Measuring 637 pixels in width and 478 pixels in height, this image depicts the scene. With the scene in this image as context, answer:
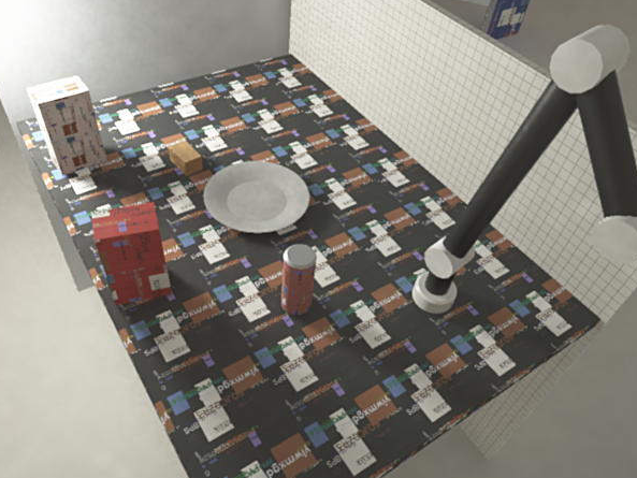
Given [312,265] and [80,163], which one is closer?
[312,265]

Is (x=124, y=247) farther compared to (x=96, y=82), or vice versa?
(x=96, y=82)

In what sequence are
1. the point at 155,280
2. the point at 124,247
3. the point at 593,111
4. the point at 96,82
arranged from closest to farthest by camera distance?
the point at 593,111, the point at 124,247, the point at 155,280, the point at 96,82

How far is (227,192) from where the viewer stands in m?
1.128

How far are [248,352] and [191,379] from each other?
0.328ft

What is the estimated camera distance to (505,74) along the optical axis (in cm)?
97.3

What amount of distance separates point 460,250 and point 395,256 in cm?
21.4

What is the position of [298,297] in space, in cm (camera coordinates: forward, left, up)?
(89.4, 3.4, -9.8)

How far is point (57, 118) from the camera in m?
1.041

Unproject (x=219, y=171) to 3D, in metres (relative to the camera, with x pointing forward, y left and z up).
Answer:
(1.149, 0.213, 0.146)

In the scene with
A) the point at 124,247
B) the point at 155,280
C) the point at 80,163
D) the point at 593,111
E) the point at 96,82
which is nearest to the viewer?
the point at 593,111

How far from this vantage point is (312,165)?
1222mm

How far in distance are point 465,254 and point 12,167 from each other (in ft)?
6.402

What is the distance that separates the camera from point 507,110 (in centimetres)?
99.8

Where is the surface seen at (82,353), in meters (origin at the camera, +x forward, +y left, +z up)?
(1.588, 0.710, -0.345)

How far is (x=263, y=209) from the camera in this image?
3.622ft

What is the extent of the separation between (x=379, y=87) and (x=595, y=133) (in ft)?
2.460

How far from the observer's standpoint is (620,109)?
0.584 meters

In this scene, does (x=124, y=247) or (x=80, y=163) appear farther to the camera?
(x=80, y=163)

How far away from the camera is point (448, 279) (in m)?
0.916

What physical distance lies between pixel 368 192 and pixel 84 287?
1.078m

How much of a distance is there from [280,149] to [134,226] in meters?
0.510

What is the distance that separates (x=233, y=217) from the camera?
3.532 feet
